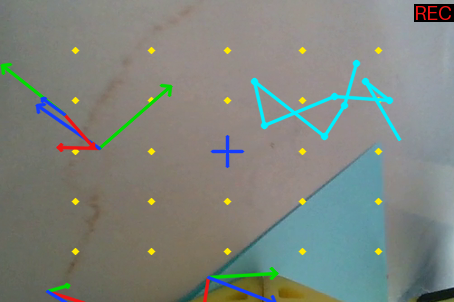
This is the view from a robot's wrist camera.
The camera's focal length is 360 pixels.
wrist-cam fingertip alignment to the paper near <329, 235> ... right 2.2 cm, up 0.0 cm
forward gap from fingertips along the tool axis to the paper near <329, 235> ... 2.5 cm
